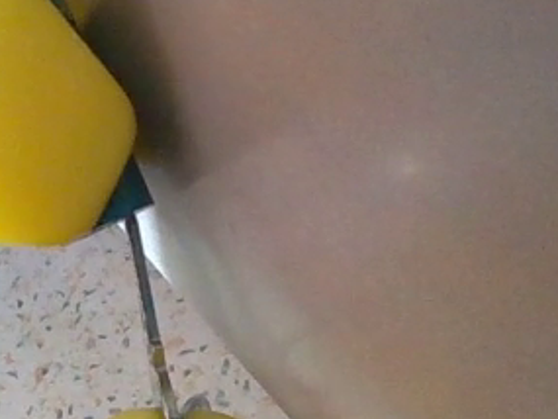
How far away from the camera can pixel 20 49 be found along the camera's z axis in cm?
6.1

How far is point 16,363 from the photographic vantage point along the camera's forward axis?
19.8 centimetres

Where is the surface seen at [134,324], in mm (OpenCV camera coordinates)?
(-37, 29, 194)

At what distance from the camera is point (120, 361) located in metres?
0.190

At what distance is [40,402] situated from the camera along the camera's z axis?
190 millimetres

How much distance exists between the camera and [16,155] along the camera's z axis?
6.4 centimetres

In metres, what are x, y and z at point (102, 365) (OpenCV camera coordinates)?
(-0.044, 0.039, 0.190)

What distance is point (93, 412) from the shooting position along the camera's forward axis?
7.26 inches

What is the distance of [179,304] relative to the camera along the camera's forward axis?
19.3 centimetres

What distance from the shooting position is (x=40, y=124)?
65mm

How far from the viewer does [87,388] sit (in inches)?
7.40
